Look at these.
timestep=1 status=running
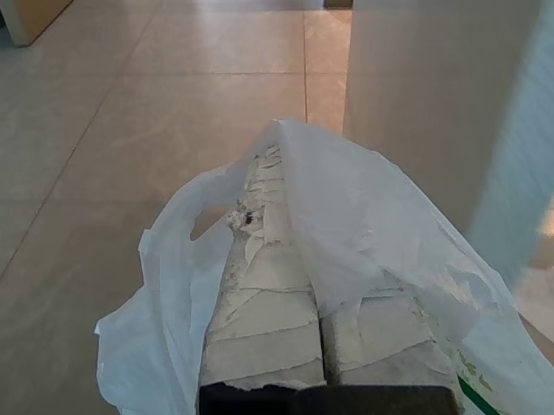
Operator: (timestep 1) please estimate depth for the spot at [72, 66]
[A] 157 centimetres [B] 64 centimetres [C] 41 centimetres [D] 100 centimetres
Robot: [A] 157 centimetres
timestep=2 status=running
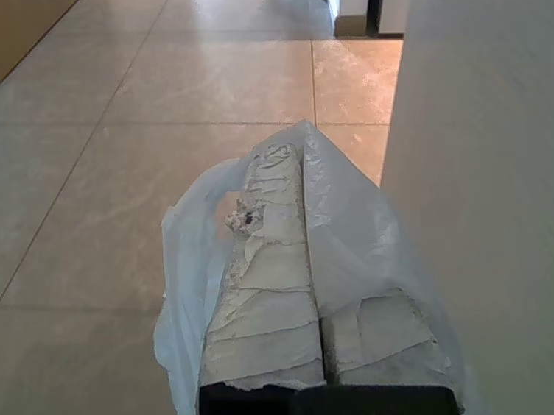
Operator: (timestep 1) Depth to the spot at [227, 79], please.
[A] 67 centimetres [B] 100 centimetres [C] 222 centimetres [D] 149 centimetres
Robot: [D] 149 centimetres
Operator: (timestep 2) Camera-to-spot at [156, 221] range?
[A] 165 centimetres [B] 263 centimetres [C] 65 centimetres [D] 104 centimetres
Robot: [D] 104 centimetres
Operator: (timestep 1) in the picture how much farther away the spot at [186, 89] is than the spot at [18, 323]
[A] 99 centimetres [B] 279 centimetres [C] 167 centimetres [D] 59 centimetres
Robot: [D] 59 centimetres
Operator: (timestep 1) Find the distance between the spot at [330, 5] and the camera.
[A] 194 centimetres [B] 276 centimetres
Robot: [A] 194 centimetres
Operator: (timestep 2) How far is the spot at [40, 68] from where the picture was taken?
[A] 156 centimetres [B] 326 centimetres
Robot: [A] 156 centimetres
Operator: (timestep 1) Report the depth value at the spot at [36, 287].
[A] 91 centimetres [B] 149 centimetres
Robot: [A] 91 centimetres
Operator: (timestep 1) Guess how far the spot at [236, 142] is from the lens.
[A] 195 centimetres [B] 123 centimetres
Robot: [B] 123 centimetres
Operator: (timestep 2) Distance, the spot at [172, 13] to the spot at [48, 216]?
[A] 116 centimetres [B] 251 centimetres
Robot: [A] 116 centimetres
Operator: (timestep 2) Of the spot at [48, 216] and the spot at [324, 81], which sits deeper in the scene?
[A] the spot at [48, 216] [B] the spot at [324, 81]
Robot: [B] the spot at [324, 81]
